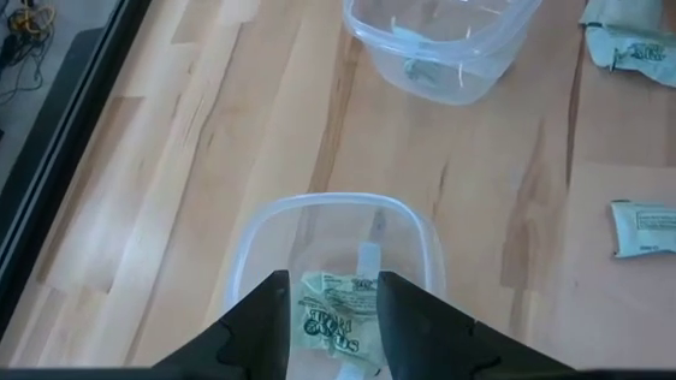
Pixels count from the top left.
**Is the gripper going to be short of the packet at x=647, y=223 even after moving 9 cm in the direction it points?**
Nope.

**Say whether the arm needs to shift left or right to align with the packet at x=647, y=223. Tell me briefly.**
I'm going with right.

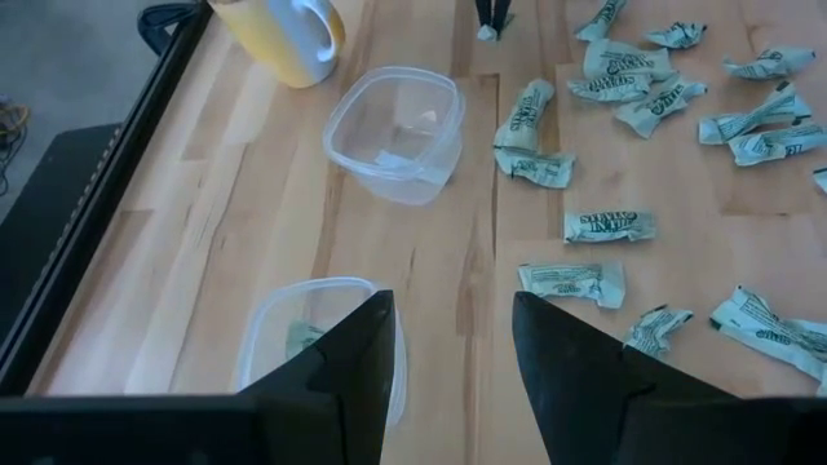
**Is the gripper going to be short of the small wrapper at x=604, y=226 even after moving 30 cm in the direction it points?**
Nope.

**Say whether the arm needs to shift left or right to align with the green-and-white packet at x=592, y=282. Tell me briefly.**
I'm going with right.

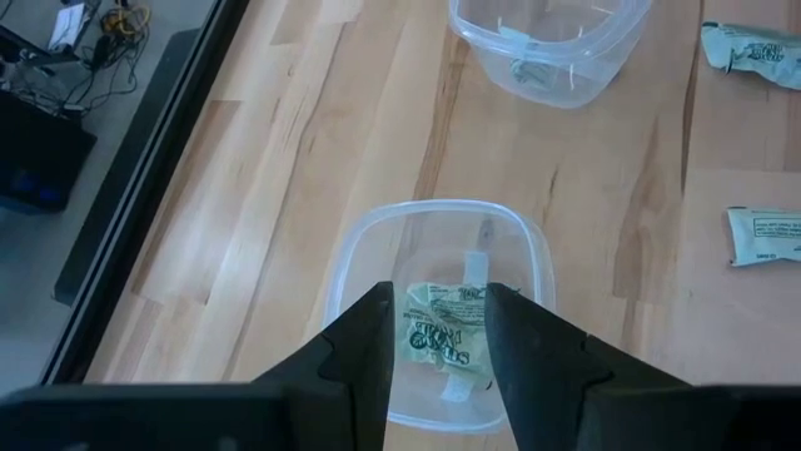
**Is the gripper going to be short of the green-and-white packet at x=749, y=49 even after moving 5 cm in the direction it points?**
Yep.

**Say whether the arm needs to shift left or right to align with the green-and-white packet at x=749, y=49. Tell me briefly.**
I'm going with right.

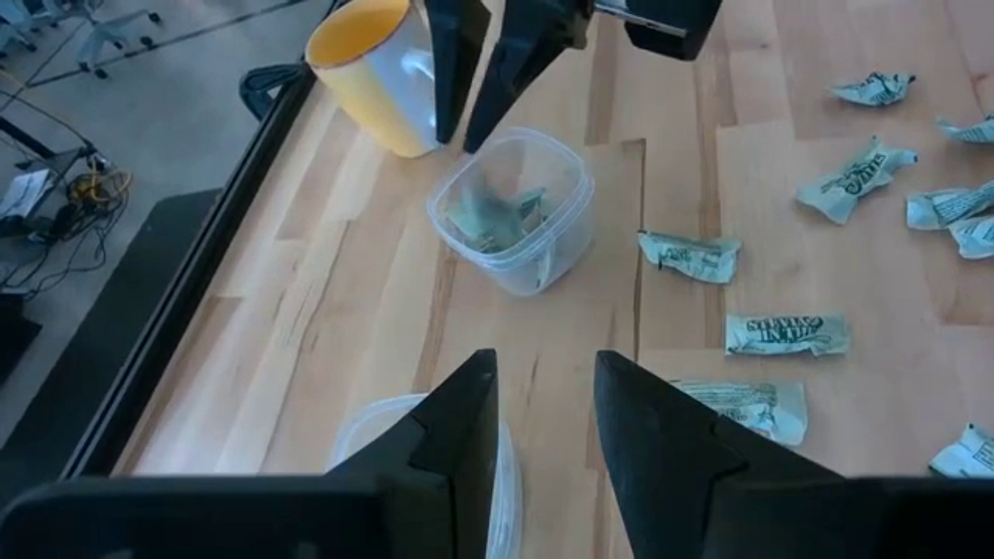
**Is the gripper going to be short of the green-and-white packet at x=702, y=258 even after moving 8 cm in the direction it points?**
Yep.

**Say whether the arm needs to shift left or right to align with the green-and-white packet at x=702, y=258. Tell me briefly.**
I'm going with right.

